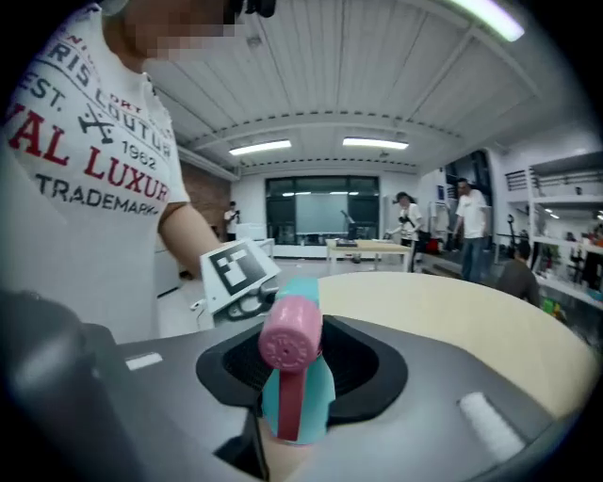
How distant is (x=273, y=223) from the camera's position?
4.522m

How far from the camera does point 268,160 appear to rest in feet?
11.964

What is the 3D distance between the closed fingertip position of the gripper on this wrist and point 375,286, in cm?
52.5

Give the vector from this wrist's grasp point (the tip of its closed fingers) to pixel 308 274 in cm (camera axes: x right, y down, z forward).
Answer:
(15.5, 59.7, 295.8)

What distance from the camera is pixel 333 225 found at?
430.1 centimetres

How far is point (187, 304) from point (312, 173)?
4.343 m

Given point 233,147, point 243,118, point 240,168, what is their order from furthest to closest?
1. point 240,168
2. point 233,147
3. point 243,118

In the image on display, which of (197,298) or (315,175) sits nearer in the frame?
(197,298)

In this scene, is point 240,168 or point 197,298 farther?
point 240,168

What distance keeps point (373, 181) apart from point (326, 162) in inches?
62.56

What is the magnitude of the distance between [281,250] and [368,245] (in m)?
3.152

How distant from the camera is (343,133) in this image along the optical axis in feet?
7.725

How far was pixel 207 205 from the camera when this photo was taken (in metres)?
3.304

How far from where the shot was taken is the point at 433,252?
315.6cm

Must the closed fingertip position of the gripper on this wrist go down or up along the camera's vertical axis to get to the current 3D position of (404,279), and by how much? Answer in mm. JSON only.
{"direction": "down", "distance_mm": 104}

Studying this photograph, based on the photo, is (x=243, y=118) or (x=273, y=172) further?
(x=273, y=172)

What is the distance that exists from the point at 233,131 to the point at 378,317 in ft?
10.589

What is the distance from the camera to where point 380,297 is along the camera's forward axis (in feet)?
1.449

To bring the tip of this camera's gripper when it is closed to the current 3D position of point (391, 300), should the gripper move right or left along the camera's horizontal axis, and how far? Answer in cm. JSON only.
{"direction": "right", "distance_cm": 30.5}

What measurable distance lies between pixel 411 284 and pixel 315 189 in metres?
4.153

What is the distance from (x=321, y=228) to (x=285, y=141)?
8.765 ft

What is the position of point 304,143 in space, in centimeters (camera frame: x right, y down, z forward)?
(6.8, -229.5, 283.1)

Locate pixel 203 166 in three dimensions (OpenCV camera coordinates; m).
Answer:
(-2.344, -1.888, 2.770)

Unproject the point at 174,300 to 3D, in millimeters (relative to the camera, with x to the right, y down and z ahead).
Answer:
(-2001, 885, 1718)

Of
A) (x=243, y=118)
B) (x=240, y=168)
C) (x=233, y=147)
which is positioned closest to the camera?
(x=243, y=118)

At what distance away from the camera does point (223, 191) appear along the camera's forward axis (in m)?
3.903

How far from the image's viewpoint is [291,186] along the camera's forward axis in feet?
14.063
